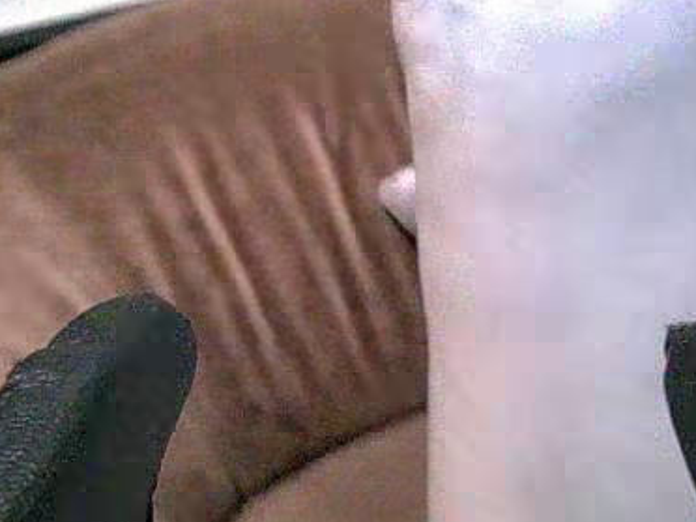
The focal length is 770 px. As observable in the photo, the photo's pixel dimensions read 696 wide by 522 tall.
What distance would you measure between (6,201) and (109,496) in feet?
1.657

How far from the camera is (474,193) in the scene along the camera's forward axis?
0.260 meters

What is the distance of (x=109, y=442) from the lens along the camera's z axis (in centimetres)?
7.5

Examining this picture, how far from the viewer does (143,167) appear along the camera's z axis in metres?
0.574

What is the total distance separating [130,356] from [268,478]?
0.592 metres

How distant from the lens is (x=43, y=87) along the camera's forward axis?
1.898 ft

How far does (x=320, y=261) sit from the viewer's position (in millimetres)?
619

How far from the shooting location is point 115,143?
0.571 m

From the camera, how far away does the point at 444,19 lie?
0.254 metres

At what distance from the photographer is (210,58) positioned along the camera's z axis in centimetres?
60.8

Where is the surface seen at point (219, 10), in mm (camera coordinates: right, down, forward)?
(-104, -205, 632)

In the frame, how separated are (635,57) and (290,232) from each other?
1.350ft

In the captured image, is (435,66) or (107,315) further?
(435,66)

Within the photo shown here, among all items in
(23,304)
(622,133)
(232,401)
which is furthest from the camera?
(232,401)

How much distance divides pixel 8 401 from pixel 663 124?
199 millimetres

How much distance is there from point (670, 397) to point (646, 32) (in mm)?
150

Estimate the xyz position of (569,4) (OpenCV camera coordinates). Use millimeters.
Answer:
(67, -77, 231)

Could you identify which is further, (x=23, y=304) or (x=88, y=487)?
(x=23, y=304)

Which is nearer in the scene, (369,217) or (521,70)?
(521,70)

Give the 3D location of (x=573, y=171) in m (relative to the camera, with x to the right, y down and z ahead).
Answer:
(0.070, -0.028, 0.235)

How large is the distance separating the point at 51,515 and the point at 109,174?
528 mm

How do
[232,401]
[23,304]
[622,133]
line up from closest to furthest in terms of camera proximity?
1. [622,133]
2. [23,304]
3. [232,401]

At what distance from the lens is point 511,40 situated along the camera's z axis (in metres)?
0.241
